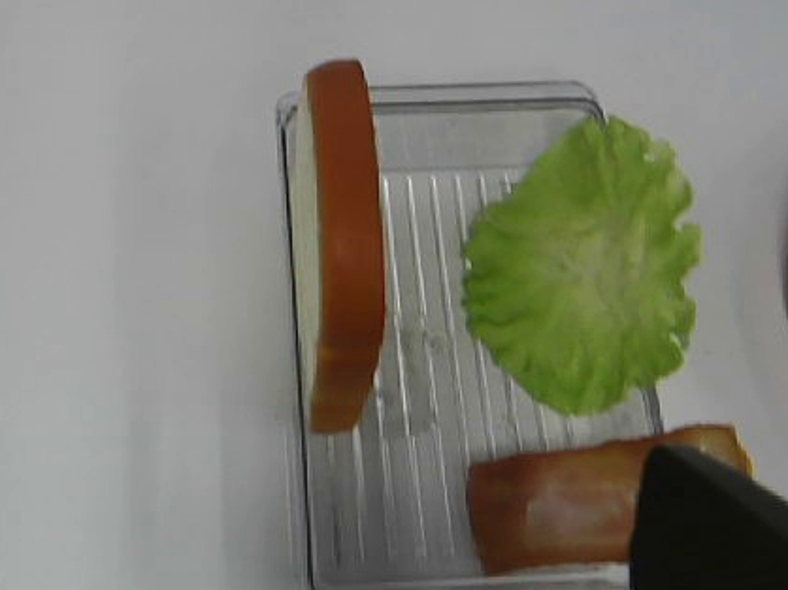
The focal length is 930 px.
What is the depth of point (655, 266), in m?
0.336
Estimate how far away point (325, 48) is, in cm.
44.2
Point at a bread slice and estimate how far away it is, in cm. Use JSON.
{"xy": [334, 181], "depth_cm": 27.5}
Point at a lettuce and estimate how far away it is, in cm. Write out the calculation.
Pixel: (581, 310)
Edge pixels: (500, 367), (689, 185)
Span in the image = √((689 - 500)² + (367 - 185)²) = 262 px
True span ≈ 10.6 cm
Distance from the camera = focal length × true span / span in the image = 930 × 10.6 / 262 = 37.6 cm
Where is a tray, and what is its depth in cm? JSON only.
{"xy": [379, 485], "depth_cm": 37.4}
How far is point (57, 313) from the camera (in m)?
0.391
